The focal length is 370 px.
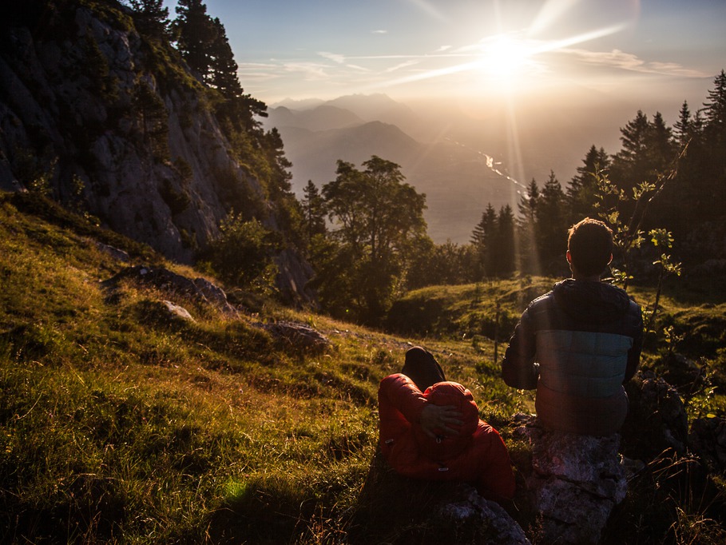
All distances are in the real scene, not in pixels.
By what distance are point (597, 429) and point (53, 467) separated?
4.94 meters

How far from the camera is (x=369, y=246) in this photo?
101ft

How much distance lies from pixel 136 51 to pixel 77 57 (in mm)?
9301

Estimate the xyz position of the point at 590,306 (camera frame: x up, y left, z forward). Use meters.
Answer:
(-0.30, -2.00, 3.25)

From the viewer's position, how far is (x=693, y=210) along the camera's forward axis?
46.9 meters

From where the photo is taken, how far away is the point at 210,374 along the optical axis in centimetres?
690

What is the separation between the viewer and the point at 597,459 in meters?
3.52

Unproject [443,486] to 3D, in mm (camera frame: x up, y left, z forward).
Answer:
(-1915, -725, 3340)

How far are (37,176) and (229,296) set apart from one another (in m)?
16.3

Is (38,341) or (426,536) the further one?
(38,341)

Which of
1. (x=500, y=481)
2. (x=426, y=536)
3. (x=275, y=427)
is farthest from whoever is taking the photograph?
(x=275, y=427)

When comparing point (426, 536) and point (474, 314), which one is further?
point (474, 314)

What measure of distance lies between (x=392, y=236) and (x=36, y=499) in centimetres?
2831

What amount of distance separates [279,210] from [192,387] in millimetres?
55101

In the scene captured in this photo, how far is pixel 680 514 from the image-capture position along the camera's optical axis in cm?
343

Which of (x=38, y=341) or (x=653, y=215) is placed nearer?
(x=38, y=341)

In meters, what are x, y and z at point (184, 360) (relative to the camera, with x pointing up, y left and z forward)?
(-1.68, 3.39, 7.17)

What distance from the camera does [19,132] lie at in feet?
78.0

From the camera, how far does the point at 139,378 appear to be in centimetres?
576

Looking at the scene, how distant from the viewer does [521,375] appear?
374 centimetres

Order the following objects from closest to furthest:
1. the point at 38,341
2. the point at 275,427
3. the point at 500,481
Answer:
the point at 500,481, the point at 275,427, the point at 38,341

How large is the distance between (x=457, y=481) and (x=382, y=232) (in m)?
27.7

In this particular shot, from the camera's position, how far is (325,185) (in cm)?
3111
